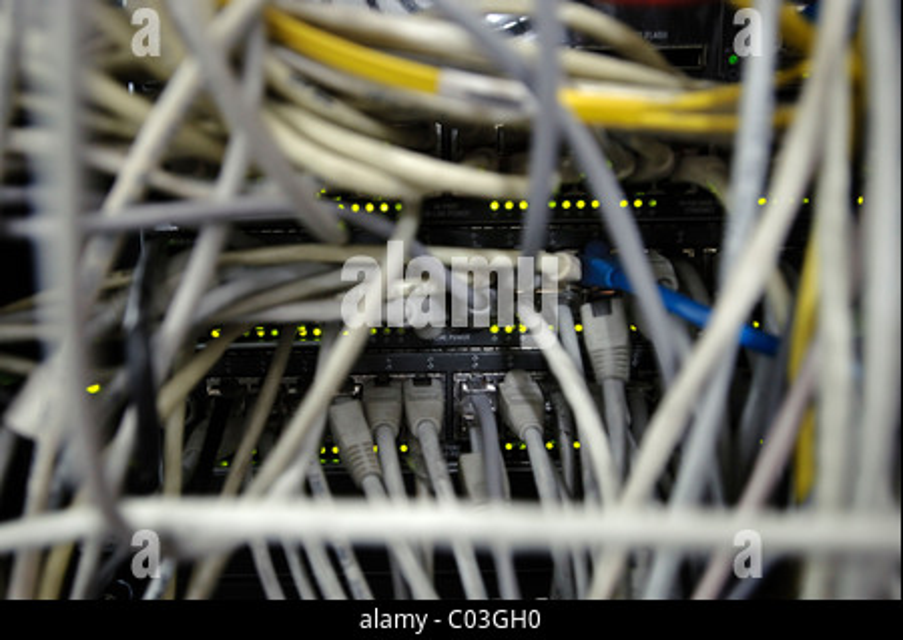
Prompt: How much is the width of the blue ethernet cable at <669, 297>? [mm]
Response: 6 millimetres

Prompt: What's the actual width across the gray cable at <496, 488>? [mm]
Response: 6 millimetres

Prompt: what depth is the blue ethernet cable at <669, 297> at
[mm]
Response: 217 millimetres

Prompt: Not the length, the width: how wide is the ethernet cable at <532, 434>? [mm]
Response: 6 millimetres

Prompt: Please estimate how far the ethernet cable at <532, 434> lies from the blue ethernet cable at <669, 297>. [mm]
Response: 67 millimetres

